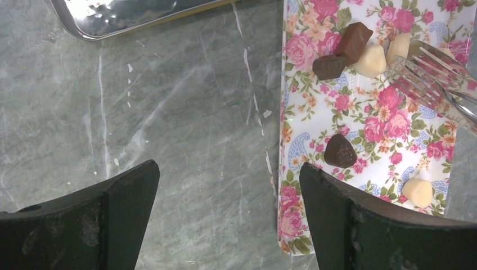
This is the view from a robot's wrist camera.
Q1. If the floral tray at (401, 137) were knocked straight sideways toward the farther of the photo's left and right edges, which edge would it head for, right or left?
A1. left

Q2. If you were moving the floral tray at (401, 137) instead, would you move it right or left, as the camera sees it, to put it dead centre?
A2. left

